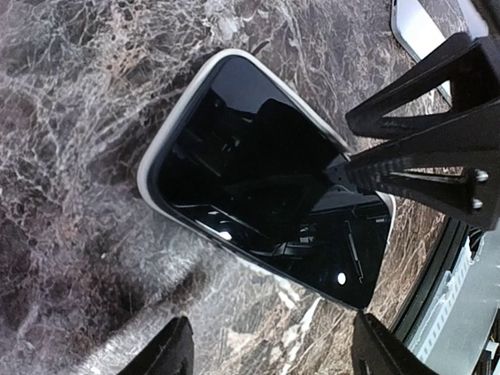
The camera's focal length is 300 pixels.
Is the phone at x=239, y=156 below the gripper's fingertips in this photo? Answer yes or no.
No
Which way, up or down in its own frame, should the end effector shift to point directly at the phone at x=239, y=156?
Up
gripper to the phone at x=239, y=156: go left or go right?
left
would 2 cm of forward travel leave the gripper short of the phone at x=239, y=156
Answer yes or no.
Yes
